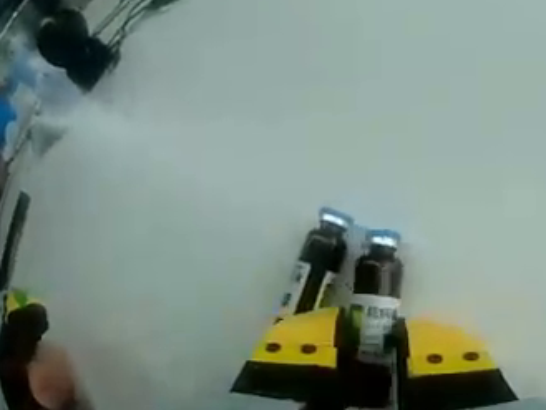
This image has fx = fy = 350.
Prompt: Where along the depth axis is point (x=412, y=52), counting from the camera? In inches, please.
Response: 6.6 in

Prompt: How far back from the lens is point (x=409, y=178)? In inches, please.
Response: 5.6 in

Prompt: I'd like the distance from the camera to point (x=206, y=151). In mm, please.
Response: 233 mm

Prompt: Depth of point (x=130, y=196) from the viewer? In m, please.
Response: 0.274 m

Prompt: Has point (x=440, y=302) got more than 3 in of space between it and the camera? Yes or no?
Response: yes

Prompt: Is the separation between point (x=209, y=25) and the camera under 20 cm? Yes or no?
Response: no

